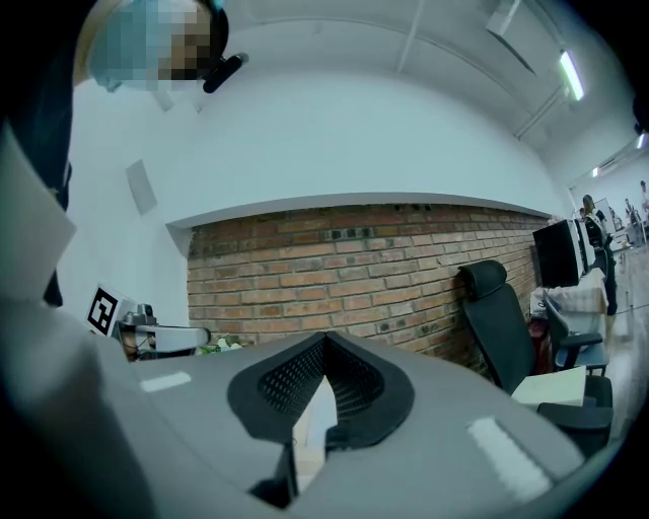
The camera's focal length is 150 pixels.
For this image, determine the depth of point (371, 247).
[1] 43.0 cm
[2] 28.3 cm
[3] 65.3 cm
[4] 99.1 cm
3
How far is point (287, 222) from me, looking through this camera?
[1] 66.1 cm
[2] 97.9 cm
1
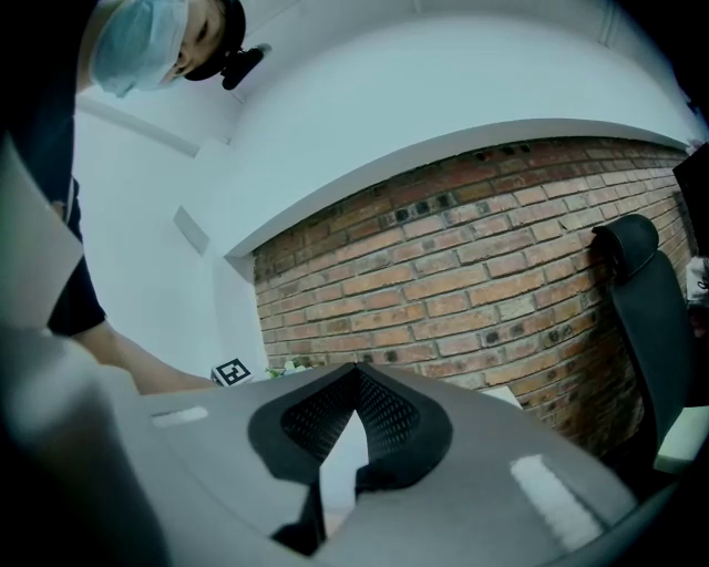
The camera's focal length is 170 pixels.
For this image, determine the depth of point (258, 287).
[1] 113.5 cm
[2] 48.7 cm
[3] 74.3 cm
3
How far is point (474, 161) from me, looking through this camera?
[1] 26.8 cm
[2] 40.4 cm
2
